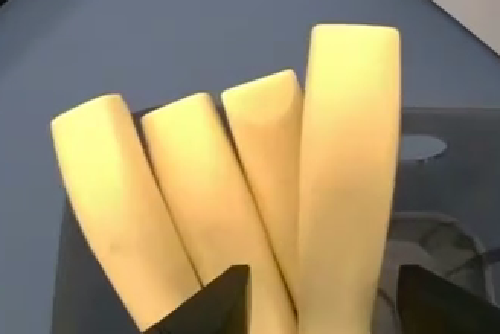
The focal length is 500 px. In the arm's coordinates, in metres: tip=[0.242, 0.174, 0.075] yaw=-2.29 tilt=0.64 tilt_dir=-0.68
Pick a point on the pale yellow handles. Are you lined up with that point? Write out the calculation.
Pale yellow handles: pixel (349, 180)
Going straight down, the gripper lands at: (323, 285)
Offset right in the image ≈ 0.006 m
Offset up in the image ≈ 0.019 m
Image right, in the arm's axes = (cos(yaw), sin(yaw)) = (cos(-2.29), sin(-2.29)) = (-0.659, -0.752)
Image up, in the arm's axes = (-sin(yaw), cos(yaw)) = (0.752, -0.659)
Move = offset right * image right + offset up * image up = 0.006 * (-0.659, -0.752) + 0.019 * (0.752, -0.659) = (0.010, -0.017) m
Target = tip + move = (0.242, 0.174) + (0.010, -0.017) = (0.252, 0.157) m
Distance to move = sqrt(0.010^2 + (-0.017)^2) = 0.01972 m
Lined up (within 0.02 m)? 0.01972 < 0.02, so yes
